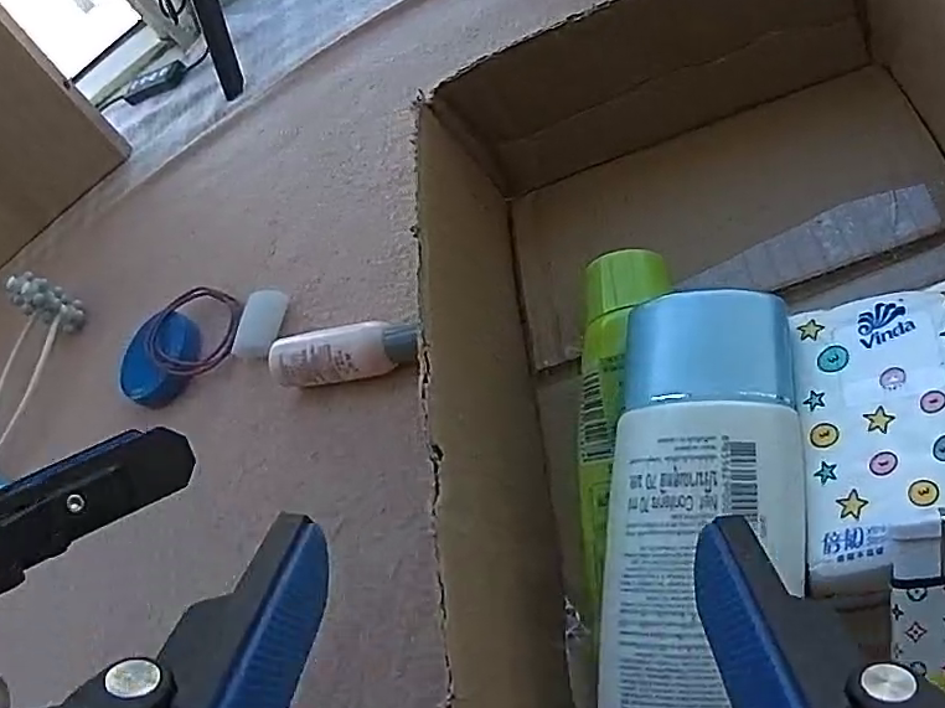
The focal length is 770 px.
1. Someone says the patterned lighter is farther from the camera than the green bottle at (624, 280). Are they right?
no
2. In this photo, which edge of the patterned lighter faces toward the blue cap at (700, 341): left or right?
left
3. From the camera's view, a person staring at the green bottle at (624, 280) hears 'look at the patterned lighter'. Which way do they turn, right or left?
right
4. In a list sorted by increasing x-coordinate, would an object exactly at the image centre come before or after the blue cap at (700, 341)?
before
5. If I push the box at (796, 78) from its left side, will it move away from the centre or toward the centre of the photo?
away from the centre
6. Were the green bottle at (624, 280) exchanged with an item placed at the very middle of the picture, in which direction, left or right, would the green bottle at (624, 280) be carried?
left
